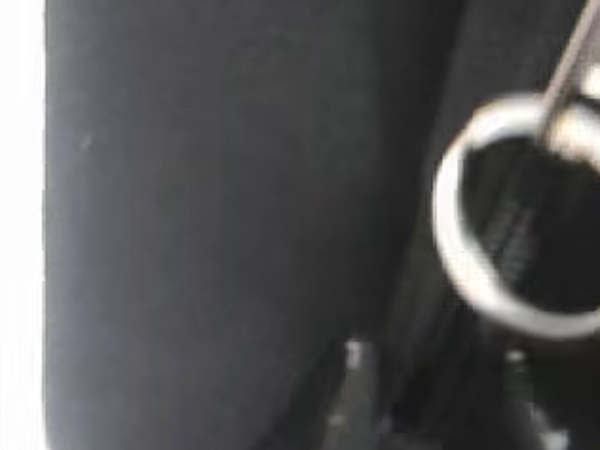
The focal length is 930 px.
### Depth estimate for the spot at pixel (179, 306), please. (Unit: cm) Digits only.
14.9

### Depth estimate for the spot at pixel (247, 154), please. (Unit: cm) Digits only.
13.8

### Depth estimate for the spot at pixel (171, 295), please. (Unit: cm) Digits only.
14.9

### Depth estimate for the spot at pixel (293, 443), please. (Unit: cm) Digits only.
9.3

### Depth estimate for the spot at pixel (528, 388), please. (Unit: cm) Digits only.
10.2

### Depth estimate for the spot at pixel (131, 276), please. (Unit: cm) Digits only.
15.1

